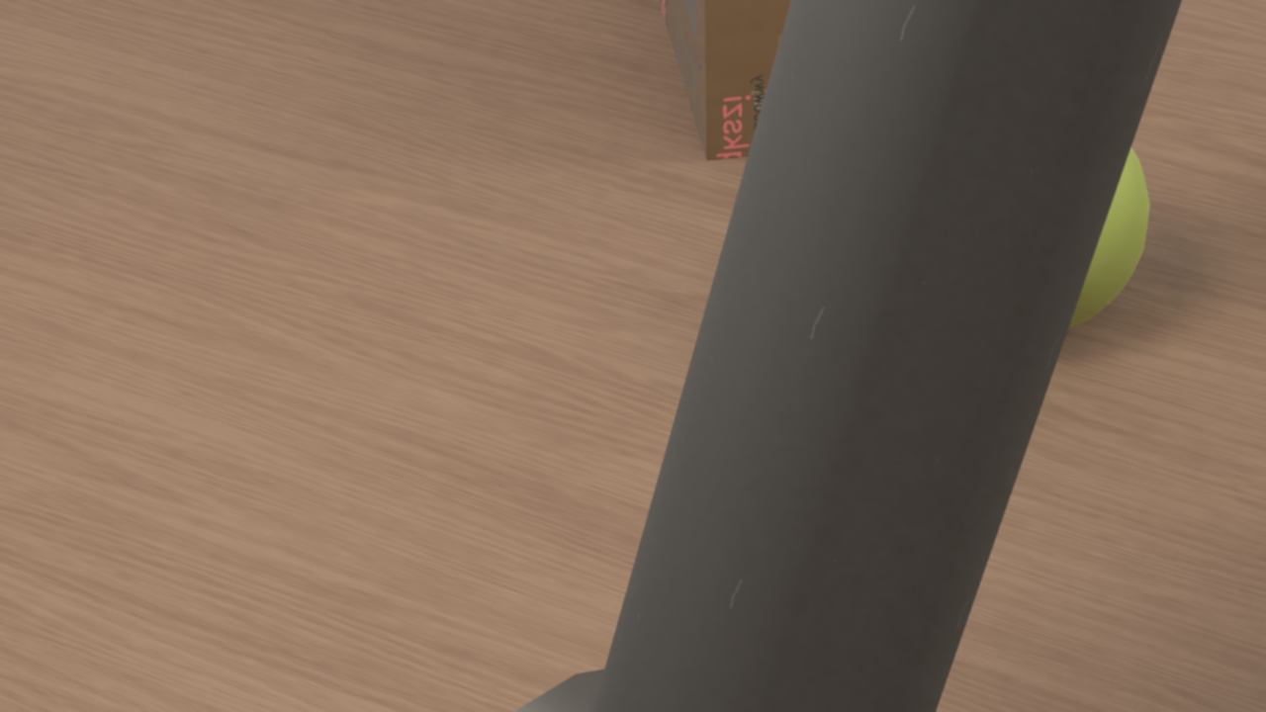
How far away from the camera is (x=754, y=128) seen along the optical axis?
3.109ft

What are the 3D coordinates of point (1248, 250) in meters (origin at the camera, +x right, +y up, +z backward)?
(0.209, 0.036, -0.904)

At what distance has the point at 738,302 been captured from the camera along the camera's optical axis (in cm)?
43.2

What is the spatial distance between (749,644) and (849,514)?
0.099ft

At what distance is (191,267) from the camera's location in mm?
912

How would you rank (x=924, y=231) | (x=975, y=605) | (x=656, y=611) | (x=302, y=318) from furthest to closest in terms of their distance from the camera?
(x=302, y=318)
(x=975, y=605)
(x=656, y=611)
(x=924, y=231)

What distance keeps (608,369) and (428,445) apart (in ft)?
0.219

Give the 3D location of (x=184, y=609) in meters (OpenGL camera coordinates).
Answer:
(-0.131, -0.074, -0.780)

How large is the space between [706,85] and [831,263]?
524 mm

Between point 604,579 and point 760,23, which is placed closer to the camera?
point 604,579

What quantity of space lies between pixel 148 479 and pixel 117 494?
1.1 cm

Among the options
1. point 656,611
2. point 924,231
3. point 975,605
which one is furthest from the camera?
point 975,605

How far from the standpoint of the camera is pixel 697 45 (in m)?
0.943

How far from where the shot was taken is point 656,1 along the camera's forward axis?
3.417 feet

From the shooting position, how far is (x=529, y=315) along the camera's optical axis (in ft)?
2.907

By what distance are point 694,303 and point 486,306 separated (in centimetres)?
7.0

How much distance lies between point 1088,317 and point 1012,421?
0.426m

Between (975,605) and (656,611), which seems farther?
(975,605)

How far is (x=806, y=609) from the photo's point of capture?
1.438ft

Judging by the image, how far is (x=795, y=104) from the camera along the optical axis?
41.7 cm

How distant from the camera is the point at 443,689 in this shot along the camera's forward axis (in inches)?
29.60

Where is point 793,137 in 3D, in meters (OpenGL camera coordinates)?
(0.025, 0.034, -0.418)
